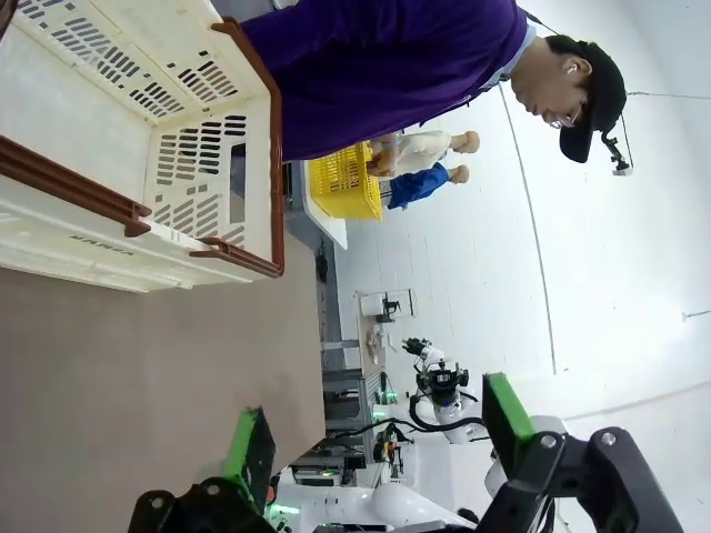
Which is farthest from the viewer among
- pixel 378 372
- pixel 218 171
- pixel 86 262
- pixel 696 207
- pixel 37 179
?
pixel 696 207

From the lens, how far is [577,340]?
3.838 metres

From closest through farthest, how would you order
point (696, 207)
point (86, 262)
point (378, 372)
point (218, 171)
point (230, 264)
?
1. point (86, 262)
2. point (230, 264)
3. point (218, 171)
4. point (378, 372)
5. point (696, 207)

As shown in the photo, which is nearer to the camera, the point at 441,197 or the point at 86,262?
the point at 86,262

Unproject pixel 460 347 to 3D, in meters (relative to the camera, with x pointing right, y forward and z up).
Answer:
(1.124, 4.212, -0.799)

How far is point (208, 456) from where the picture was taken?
0.570 meters

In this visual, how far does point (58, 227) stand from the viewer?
203 millimetres

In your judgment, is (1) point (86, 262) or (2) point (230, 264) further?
(2) point (230, 264)

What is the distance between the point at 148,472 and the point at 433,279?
4.138 meters

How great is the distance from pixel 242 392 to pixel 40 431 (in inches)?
17.77

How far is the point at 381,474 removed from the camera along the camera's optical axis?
2617 millimetres

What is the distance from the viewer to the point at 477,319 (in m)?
4.207

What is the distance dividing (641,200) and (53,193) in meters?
5.048

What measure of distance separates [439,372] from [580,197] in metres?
3.859

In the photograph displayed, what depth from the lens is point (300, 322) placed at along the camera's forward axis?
1092mm

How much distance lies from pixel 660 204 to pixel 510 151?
6.386 ft

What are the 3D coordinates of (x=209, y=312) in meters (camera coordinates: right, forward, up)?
(-0.247, 0.645, -0.066)

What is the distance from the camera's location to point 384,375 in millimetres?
3322

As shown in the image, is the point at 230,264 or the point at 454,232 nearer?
the point at 230,264

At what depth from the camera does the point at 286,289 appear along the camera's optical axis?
1.006m

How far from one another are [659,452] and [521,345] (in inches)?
86.82

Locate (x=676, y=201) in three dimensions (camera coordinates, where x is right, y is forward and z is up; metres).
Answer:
(3.745, 3.614, 0.839)

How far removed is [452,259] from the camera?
14.349 ft
